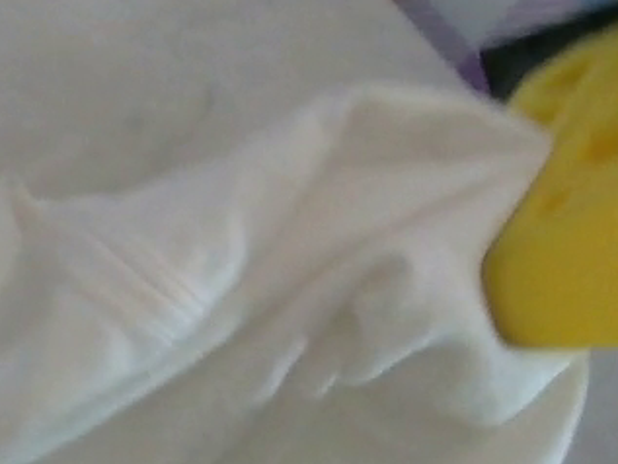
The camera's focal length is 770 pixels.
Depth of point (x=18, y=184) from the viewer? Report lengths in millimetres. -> Close to 367mm.
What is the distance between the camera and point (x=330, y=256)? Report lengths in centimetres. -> Maybe 11.8cm.
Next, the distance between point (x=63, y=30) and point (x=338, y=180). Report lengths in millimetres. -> 397mm
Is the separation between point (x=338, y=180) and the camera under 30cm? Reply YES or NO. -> YES
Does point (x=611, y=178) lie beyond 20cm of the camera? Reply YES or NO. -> NO
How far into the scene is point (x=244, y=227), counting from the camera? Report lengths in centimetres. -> That's 11.6cm.
